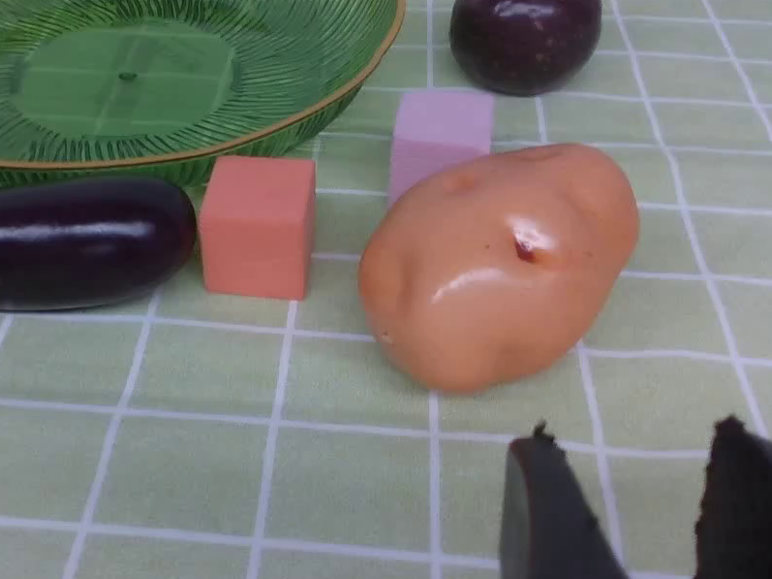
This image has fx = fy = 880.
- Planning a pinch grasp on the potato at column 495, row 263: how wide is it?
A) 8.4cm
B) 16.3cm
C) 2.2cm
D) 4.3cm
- A) 8.4cm
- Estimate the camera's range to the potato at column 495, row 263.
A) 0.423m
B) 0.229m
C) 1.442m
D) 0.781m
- B) 0.229m
